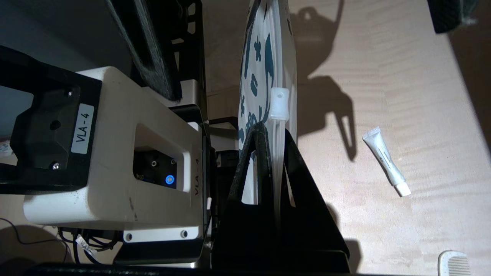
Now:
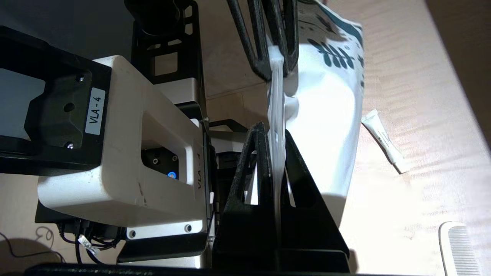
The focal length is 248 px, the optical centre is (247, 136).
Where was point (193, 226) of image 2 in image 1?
[189, 232]
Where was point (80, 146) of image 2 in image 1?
[65, 167]
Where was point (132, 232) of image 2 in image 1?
[129, 235]
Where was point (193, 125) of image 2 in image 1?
[192, 129]
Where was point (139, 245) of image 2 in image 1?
[134, 249]
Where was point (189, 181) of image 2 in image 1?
[186, 188]
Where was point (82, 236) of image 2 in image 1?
[80, 236]
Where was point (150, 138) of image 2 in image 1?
[145, 144]
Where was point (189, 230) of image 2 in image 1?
[185, 236]
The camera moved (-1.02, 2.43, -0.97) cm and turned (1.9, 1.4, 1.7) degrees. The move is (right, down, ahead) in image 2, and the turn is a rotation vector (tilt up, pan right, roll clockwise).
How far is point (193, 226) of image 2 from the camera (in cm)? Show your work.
Same point in image 1: (189, 232)
Lens distortion: small
With the camera's turn undone = (189, 232) rotated by (-1.9, -1.4, -1.7) degrees = (185, 244)
Shift in y = 244 - 226 = 18 px
Pixels from centre = 244 - 136 = 108 px
Depth = (focal length · move down - pixels from centre · move ahead) / shift = (248 · 2.43 - 108 · (-0.97)) / 18 = (602.64 - (-104.76)) / 18 = 707.4 / 18 = 39.3 cm
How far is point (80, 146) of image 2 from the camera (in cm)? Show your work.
Same point in image 1: (65, 167)
Lens distortion: small
With the camera's turn undone = (65, 167) rotated by (-1.9, -1.4, -1.7) degrees = (56, 182)
Shift in y = 182 - 146 = 36 px
Pixels from centre = 182 - 136 = 46 px
Depth = (focal length · move down - pixels from centre · move ahead) / shift = (248 · 2.43 - 46 · (-0.97)) / 36 = (602.64 - (-44.62)) / 36 = 647.26 / 36 = 18.0 cm
